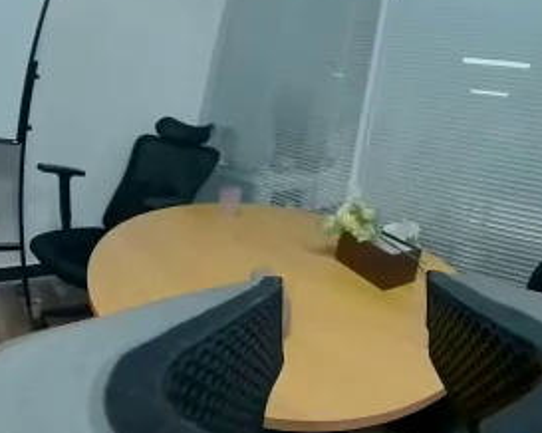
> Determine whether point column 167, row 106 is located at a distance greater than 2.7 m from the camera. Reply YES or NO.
NO
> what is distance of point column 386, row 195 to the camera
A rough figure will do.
1.12 m
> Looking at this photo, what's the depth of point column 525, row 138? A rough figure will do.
0.75 m
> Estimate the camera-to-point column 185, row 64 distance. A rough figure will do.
1.68 m
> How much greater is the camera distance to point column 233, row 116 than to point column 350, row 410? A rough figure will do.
1.24 m
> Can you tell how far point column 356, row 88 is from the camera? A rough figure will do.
1.14 m
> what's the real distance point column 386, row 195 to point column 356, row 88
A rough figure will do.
0.47 m
